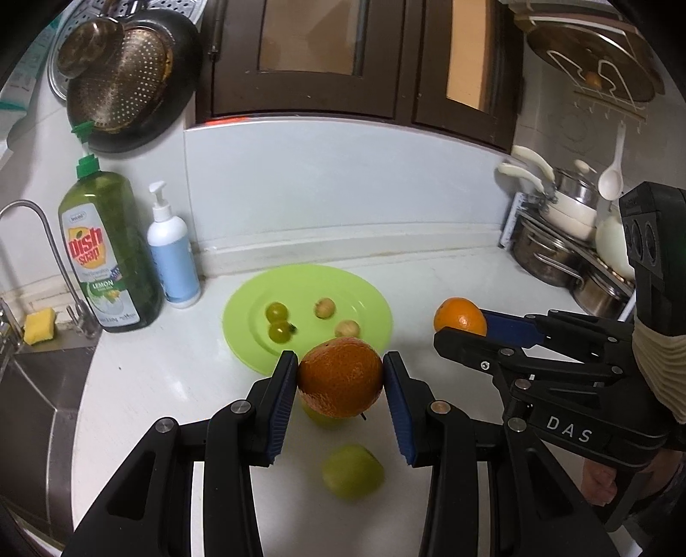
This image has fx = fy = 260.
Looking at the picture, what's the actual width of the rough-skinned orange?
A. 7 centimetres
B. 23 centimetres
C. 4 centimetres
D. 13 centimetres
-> C.
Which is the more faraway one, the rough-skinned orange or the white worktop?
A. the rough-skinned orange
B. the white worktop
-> B.
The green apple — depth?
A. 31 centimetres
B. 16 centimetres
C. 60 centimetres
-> B.
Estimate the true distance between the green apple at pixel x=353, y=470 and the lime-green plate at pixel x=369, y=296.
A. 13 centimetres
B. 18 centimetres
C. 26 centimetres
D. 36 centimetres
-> C.
